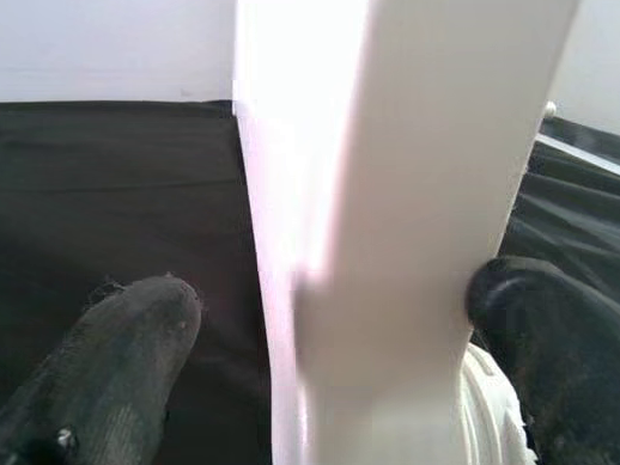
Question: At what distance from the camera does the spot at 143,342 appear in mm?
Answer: around 73 mm

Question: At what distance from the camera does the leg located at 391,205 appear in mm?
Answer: around 93 mm

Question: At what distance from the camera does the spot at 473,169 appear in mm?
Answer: around 93 mm

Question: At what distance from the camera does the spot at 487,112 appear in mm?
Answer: around 89 mm

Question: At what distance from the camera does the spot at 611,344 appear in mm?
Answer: around 67 mm

